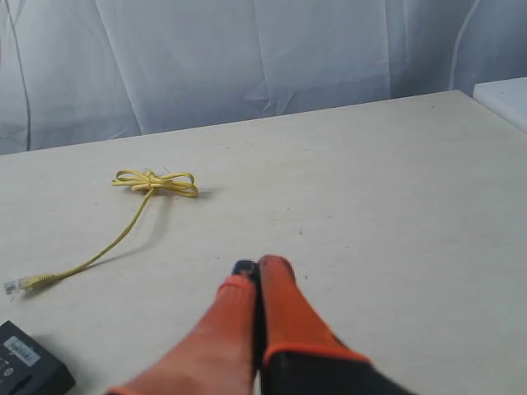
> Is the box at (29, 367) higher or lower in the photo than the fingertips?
lower
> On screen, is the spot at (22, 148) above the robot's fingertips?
yes
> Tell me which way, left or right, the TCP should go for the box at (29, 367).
left
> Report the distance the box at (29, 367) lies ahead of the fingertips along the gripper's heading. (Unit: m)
~0.130m
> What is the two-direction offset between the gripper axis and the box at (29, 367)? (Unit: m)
0.167m left / 0.158m down
